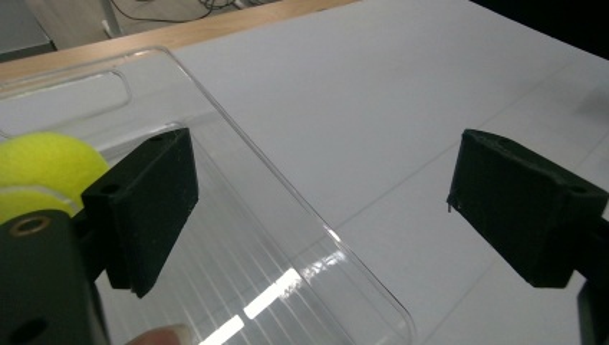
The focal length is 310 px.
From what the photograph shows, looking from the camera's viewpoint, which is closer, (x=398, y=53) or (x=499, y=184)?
(x=499, y=184)

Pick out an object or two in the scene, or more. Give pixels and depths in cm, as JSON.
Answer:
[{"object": "ball", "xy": [43, 173], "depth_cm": 16.8}]

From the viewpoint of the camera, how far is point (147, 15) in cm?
183.0

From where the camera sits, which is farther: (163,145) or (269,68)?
(269,68)

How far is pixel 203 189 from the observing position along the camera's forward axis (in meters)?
0.245

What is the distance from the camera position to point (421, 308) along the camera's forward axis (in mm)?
205

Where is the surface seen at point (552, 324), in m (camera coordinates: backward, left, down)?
(-0.208, -0.167, 0.102)

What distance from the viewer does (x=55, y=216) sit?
2.58 inches

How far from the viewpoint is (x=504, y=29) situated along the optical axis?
52.1 cm

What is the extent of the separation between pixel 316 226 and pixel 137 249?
0.175 meters

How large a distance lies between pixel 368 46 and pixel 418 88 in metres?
0.102

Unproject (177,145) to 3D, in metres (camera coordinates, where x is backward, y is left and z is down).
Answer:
(-0.088, 0.036, -0.008)

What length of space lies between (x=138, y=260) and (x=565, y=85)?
21.29 inches

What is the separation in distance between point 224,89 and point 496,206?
0.983 ft

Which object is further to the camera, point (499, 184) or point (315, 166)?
point (315, 166)

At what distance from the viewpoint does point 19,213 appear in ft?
0.534

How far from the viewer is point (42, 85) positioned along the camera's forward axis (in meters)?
0.351

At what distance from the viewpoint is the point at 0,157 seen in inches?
6.55
